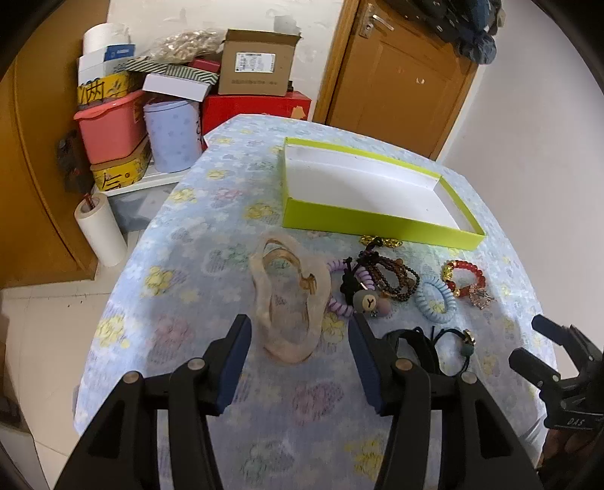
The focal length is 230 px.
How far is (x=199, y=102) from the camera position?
603mm

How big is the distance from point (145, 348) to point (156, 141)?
2.398 feet

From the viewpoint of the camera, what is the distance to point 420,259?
0.228m

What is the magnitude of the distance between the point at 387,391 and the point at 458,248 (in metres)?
0.276

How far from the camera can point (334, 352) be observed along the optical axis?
0.150 metres

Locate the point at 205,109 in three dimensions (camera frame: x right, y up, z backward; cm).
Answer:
(-31.3, 50.6, -62.0)

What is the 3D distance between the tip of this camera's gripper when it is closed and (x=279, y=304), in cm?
3.9

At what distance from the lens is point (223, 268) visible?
177 mm

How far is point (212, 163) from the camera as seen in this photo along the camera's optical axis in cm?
27.1

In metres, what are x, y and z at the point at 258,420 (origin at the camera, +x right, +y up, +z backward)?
(-0.024, -0.096, -0.112)

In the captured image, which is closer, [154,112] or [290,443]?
[290,443]

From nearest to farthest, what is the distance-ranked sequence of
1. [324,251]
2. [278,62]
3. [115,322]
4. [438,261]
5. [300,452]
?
[300,452], [115,322], [324,251], [438,261], [278,62]

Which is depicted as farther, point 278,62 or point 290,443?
point 278,62

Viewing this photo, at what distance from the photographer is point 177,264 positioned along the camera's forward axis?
169 millimetres

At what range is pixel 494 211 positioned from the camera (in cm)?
98.0

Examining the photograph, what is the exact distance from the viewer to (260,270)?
141 mm

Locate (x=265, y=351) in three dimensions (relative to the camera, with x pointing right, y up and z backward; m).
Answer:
(-0.022, -0.061, -0.142)

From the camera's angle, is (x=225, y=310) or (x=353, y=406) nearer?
(x=353, y=406)

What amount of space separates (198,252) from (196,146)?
2.219ft

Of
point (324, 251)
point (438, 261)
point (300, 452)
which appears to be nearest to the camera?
point (300, 452)

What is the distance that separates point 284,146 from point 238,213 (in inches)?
4.62

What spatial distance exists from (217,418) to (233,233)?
15.1cm

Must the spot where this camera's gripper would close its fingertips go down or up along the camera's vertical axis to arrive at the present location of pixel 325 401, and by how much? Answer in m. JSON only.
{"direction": "down", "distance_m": 0.056}

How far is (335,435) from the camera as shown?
11.2 centimetres

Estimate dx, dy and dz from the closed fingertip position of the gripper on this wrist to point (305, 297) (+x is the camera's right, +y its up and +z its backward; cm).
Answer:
(0.6, 0.5, -4.4)

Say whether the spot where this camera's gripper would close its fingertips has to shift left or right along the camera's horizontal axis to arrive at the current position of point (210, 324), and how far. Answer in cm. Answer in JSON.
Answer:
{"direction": "left", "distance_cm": 5.9}

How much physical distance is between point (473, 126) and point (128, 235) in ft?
6.375
